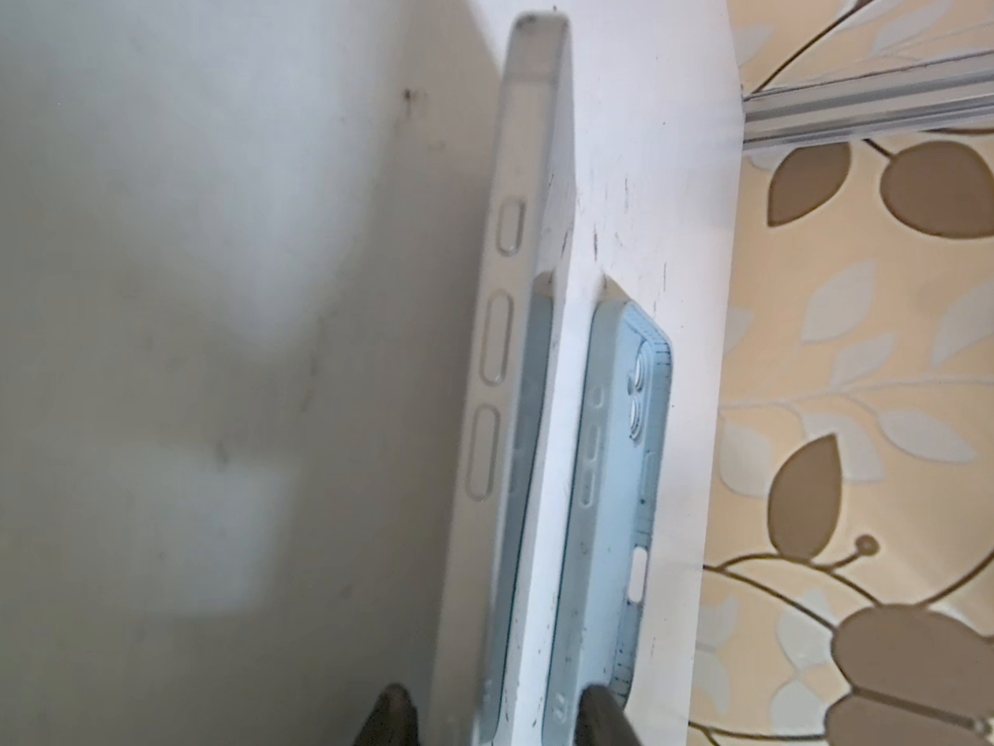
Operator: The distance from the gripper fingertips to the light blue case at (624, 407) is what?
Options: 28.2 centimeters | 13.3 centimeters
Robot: 13.3 centimeters
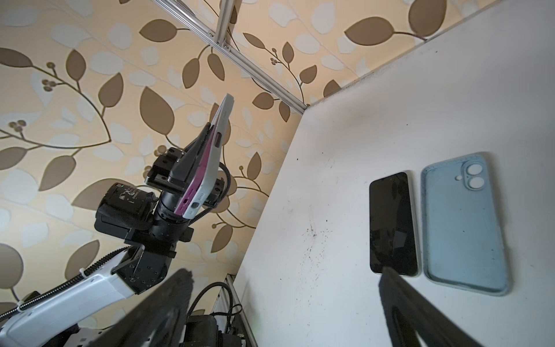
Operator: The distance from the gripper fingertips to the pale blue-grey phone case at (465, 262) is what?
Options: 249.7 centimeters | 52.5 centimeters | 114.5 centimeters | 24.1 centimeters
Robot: 24.1 centimeters
